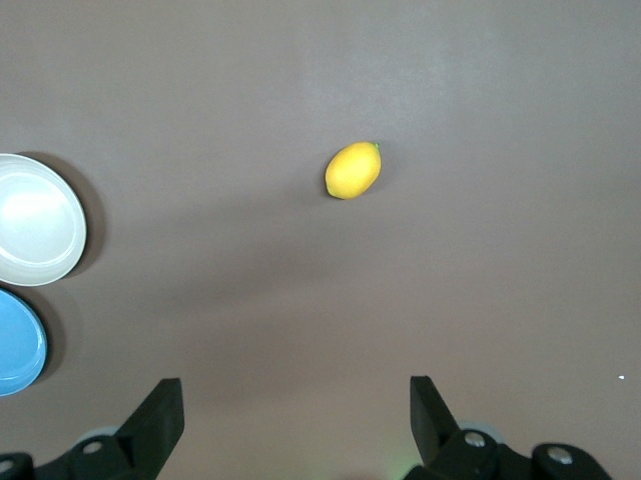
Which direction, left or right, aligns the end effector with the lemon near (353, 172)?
Right.
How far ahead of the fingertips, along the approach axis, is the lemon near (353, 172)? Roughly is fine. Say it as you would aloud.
Thirty-six centimetres.
